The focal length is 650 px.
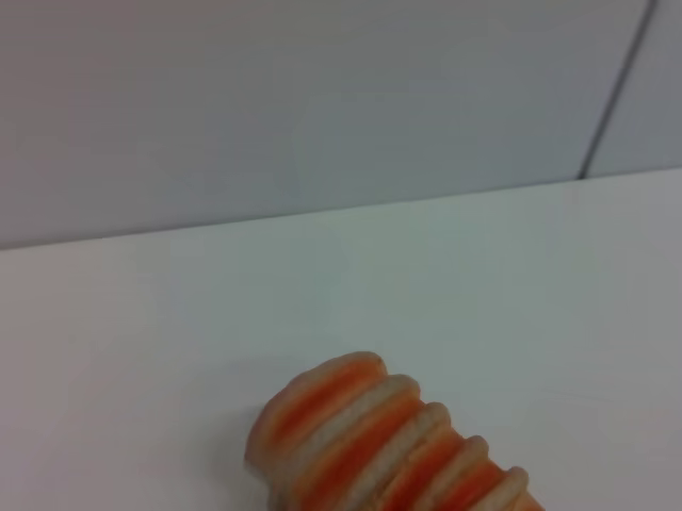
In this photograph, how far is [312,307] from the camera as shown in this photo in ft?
0.969

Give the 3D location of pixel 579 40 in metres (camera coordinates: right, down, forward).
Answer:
(0.111, -0.099, 0.298)

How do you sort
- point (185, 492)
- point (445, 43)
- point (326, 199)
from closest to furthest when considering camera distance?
point (185, 492), point (445, 43), point (326, 199)

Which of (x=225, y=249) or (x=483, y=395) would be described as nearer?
(x=483, y=395)

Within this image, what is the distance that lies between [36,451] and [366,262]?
0.531 feet

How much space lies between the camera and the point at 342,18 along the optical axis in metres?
0.268

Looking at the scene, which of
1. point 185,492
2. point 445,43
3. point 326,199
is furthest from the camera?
point 326,199

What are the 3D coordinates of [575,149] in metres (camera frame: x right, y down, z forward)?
(0.128, -0.058, 0.346)

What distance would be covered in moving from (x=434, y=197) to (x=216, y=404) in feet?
0.544

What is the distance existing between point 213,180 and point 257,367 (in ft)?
0.319

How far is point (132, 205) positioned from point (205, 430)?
12.2 centimetres

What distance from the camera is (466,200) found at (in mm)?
353

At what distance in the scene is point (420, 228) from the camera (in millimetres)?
337

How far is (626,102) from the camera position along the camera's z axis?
32.9 centimetres

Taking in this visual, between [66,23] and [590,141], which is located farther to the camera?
[590,141]

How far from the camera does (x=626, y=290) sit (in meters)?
0.315

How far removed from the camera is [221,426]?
0.249m

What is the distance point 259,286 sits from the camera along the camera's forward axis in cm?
30.2

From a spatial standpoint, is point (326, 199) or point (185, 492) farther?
point (326, 199)

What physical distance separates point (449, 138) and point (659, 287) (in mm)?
125

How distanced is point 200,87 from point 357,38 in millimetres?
69

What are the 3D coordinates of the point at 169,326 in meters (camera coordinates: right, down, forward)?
(-0.071, 0.030, 0.282)

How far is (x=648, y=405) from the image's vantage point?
0.872ft
